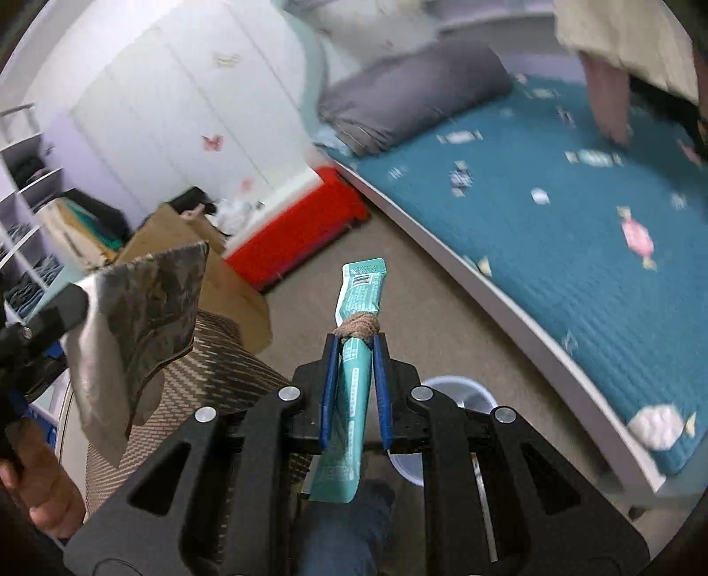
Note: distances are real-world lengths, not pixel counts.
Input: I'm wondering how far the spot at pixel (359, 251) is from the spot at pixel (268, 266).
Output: about 0.51 m
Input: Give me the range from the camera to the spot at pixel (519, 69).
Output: about 1.02 m
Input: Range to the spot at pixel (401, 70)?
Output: about 0.94 m
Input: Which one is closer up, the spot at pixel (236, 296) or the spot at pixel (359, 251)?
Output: the spot at pixel (236, 296)
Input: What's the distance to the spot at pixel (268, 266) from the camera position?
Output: about 1.47 m
